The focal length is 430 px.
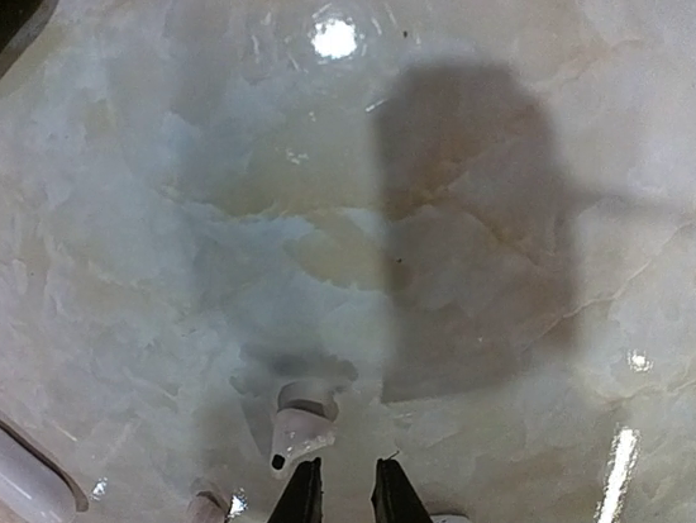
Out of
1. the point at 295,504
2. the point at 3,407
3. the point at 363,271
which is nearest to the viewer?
the point at 295,504

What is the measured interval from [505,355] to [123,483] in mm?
153

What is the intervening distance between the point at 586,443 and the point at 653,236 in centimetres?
6.7

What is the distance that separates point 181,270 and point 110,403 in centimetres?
6.4

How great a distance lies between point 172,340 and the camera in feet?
0.371

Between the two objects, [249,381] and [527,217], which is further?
[249,381]

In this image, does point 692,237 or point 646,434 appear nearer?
point 692,237

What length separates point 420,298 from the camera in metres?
0.100

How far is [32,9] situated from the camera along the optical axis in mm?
82

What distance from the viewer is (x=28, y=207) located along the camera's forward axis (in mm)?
104

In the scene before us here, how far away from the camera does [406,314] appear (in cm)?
10.2

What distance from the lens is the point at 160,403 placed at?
123 millimetres

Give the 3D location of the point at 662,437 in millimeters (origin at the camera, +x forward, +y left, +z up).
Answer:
(109, -104, -59)

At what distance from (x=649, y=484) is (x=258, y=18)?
19.0 centimetres

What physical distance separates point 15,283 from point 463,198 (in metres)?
0.139

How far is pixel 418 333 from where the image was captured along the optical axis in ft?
0.340

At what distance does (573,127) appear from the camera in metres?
0.082

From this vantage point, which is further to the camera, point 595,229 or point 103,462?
point 103,462

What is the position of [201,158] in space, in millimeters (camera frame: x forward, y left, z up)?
(94, 34, 24)

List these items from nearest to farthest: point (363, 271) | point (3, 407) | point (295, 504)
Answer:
1. point (295, 504)
2. point (363, 271)
3. point (3, 407)

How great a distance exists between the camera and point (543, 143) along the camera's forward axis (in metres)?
0.084

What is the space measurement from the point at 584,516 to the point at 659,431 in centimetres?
4.4

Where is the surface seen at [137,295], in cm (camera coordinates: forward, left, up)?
(10.9, 5.8, -1.0)
